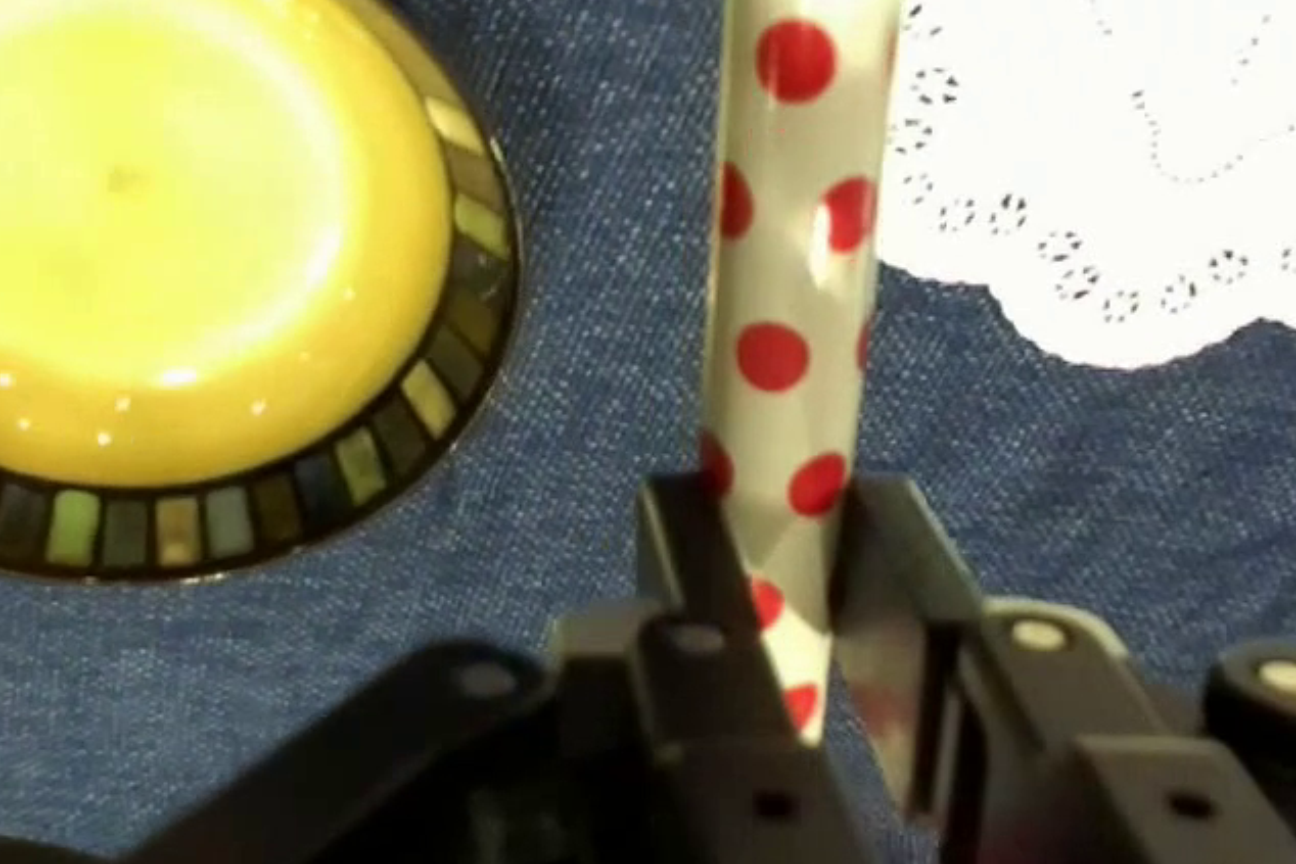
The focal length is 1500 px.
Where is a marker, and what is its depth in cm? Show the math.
Location: (798, 184)
Edge pixels: (707, 305), (870, 319)
Size in the image = sqrt((870 - 707)**2 + (319 - 305)**2) = 164 px
True size ~ 1.7 cm
Depth = focal length * true size / size in the image = 1500 * 1.7 / 164 = 15.5 cm
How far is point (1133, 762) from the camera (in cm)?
10.2
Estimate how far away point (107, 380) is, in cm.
40.1
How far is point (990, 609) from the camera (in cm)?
13.3
